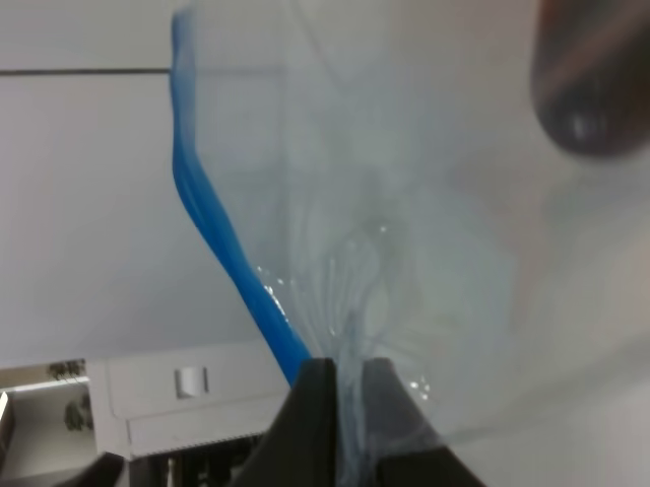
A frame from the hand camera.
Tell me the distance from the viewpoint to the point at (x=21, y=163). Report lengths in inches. ~20.6 inches
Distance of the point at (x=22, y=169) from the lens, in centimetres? ~52.6 centimetres
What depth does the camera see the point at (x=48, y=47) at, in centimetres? ~50.8 centimetres
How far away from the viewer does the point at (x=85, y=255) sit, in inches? ~21.8 inches
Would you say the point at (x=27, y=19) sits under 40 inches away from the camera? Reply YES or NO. YES
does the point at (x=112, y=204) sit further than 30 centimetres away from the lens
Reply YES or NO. YES
